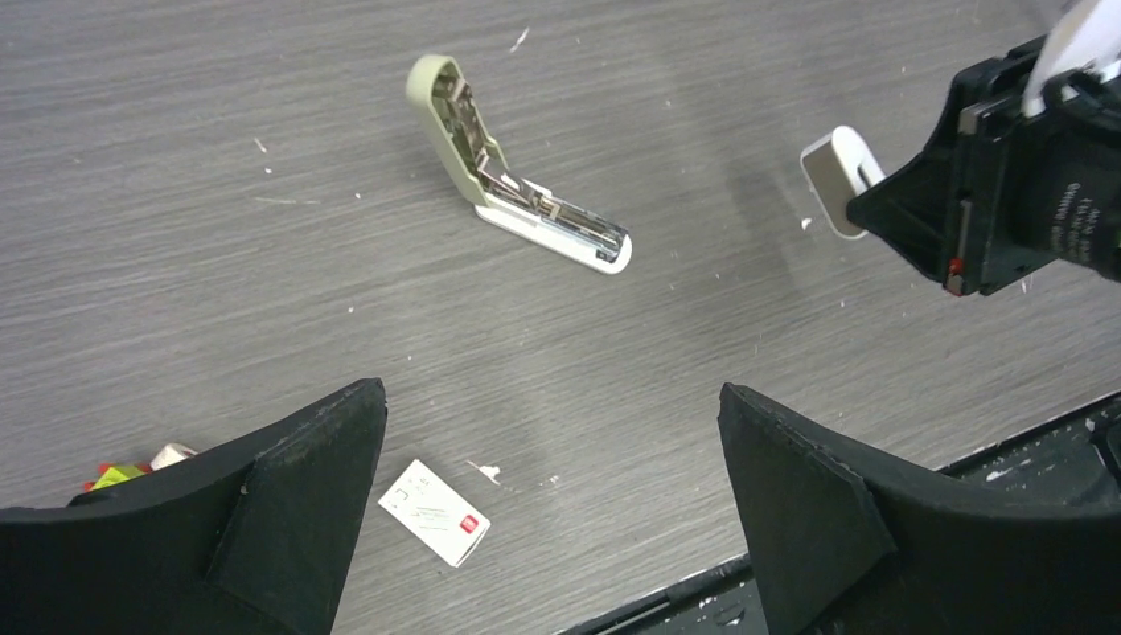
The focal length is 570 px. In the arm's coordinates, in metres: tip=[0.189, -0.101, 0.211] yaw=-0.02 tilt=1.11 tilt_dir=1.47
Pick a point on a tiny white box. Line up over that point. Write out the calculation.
Tiny white box: at (434, 512)
Where the gripper would land: (496, 424)
Offset right in the image ≈ -0.034 m
Offset up in the image ≈ -0.049 m
Image right, in the arm's axes = (cos(yaw), sin(yaw)) = (cos(-0.02), sin(-0.02)) = (1.000, -0.020)
Image up, in the arm's axes = (-sin(yaw), cos(yaw)) = (0.020, 1.000)
Move = offset right × image right + offset up × image up = -0.034 × (1.000, -0.020) + (-0.049) × (0.020, 1.000) = (-0.035, -0.048) m
Target = tip + move = (0.189, -0.101) + (-0.035, -0.048) = (0.154, -0.149) m
Distance to move = √((-0.035)² + (-0.048)²) = 0.059 m
Lined up already (within 0.02 m)? 0.059 ≥ 0.02, so no
